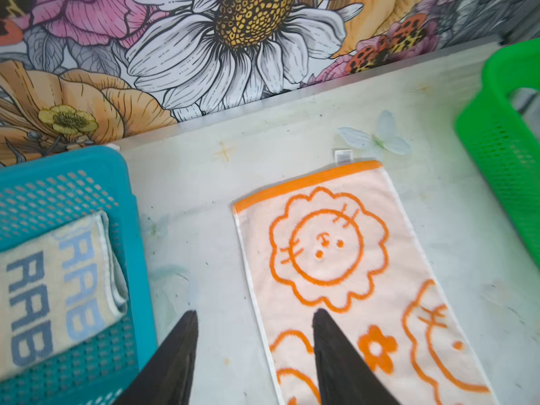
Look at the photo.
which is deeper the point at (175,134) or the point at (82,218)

the point at (175,134)

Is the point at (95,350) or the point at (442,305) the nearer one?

the point at (95,350)

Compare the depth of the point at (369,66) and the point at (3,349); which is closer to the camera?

the point at (3,349)

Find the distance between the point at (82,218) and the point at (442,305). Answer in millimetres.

491 mm

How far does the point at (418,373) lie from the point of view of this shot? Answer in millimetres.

298 mm

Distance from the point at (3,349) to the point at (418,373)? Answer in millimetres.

485 mm

